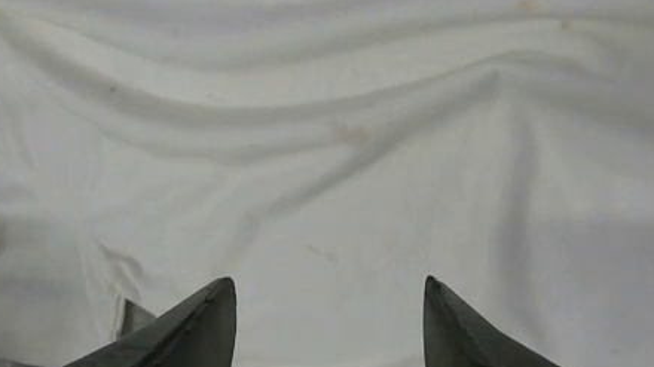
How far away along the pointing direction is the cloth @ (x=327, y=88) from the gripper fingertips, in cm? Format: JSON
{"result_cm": 12.2}

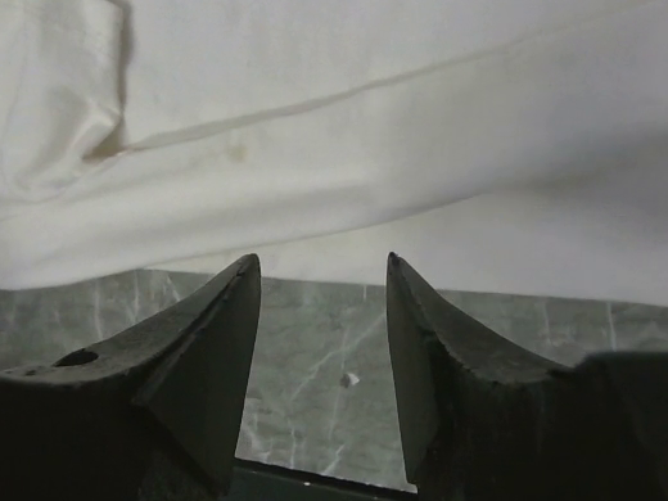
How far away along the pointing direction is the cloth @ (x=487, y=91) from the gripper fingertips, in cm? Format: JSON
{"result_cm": 5.4}

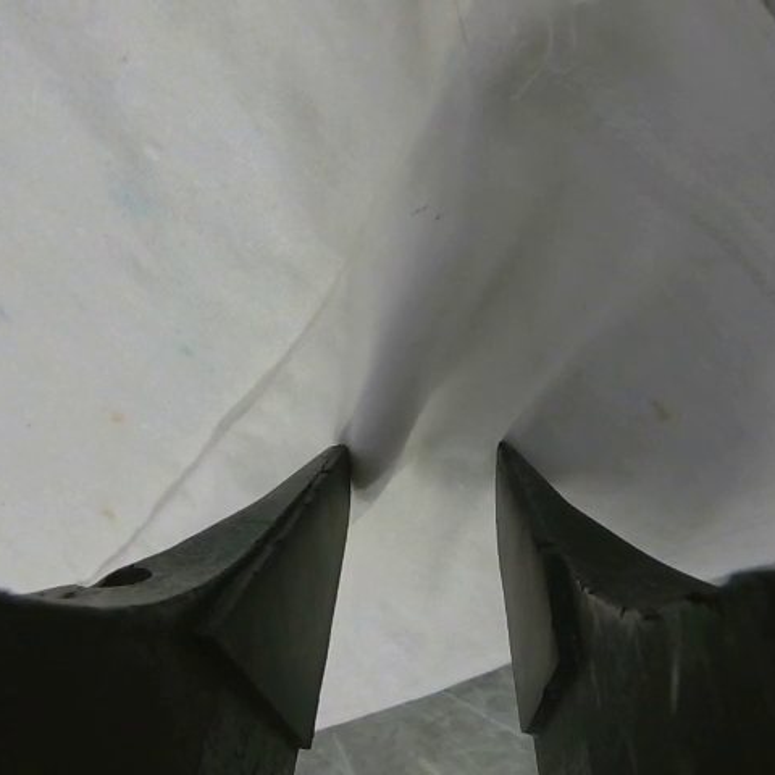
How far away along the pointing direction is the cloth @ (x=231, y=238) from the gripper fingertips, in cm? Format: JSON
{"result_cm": 2.5}

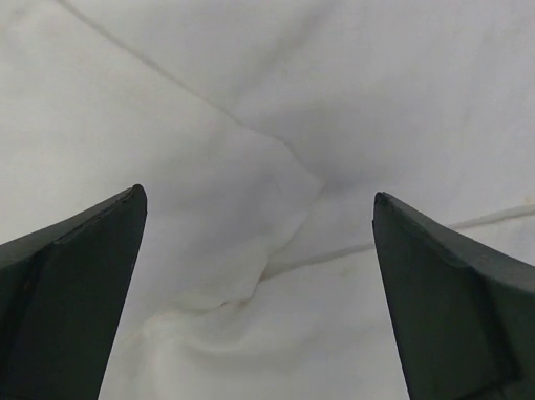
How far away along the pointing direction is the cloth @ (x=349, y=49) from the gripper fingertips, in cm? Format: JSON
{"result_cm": 12.1}

